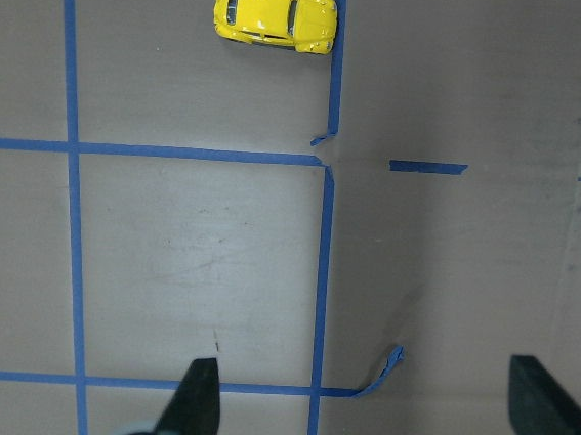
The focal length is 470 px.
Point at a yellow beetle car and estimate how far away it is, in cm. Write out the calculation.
Pixel: (250, 14)
Edge pixels: (215, 9), (335, 27)
Size in pixels = sqrt((335 - 215)**2 + (27 - 9)**2) = 121 px
Real size ~ 10.4 cm
Distance = focal length * real size / size in pixels = 470 * 10.4 / 121 = 40.4 cm
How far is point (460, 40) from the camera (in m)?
0.433
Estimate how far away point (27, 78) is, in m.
0.432
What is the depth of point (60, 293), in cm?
47.0
